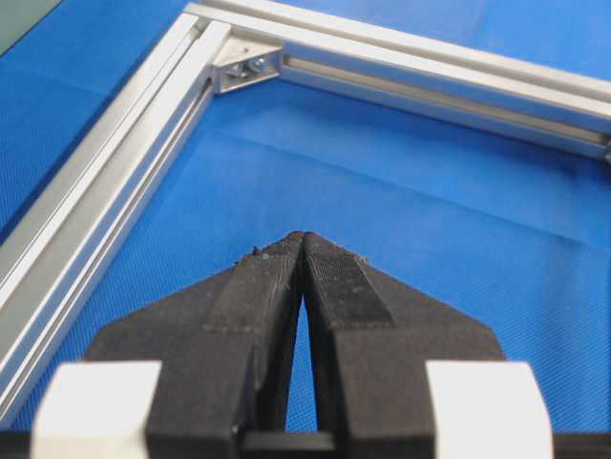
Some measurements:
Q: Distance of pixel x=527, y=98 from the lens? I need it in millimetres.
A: 300 mm
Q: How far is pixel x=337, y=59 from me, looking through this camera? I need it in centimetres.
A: 33 cm
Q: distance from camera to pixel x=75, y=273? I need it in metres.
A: 0.24 m
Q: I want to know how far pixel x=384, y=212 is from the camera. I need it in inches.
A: 11 in
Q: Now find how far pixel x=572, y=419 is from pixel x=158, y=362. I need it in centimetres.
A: 21 cm
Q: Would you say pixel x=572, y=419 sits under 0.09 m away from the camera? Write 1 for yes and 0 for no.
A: 0
